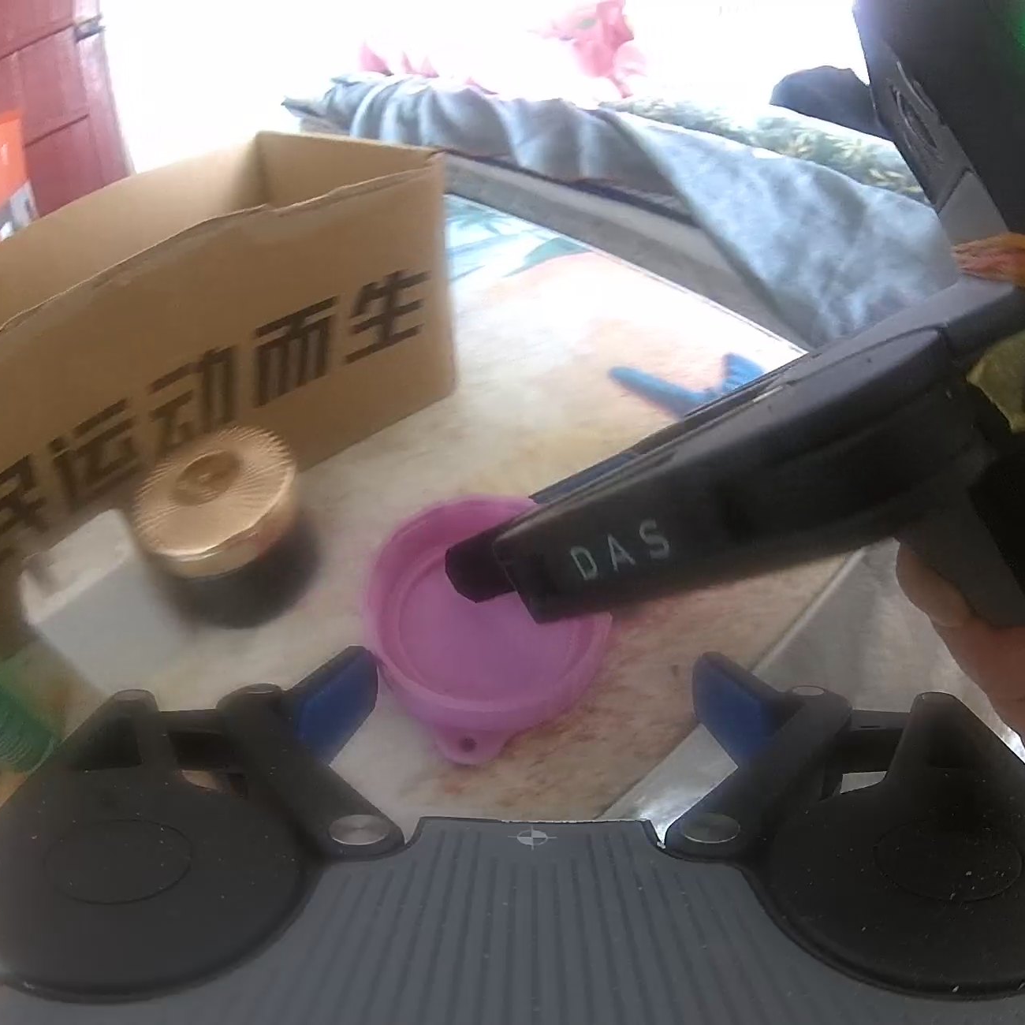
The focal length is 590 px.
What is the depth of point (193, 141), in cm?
136.2
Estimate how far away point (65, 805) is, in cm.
4.8
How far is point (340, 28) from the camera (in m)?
1.35
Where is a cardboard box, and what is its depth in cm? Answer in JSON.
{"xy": [267, 282], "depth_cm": 16.4}
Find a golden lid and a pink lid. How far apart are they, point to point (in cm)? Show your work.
Golden lid: pixel (210, 507), depth ≈ 15.4 cm
Pink lid: pixel (478, 674), depth ≈ 15.1 cm
Offset across the image ≈ 9.1 cm
Depth offset = 15.4 - 15.1 = 0.3 cm
Total distance = √(offset across the image² + depth offset²) = √(9.1² + 0.3²) = 9.1 cm
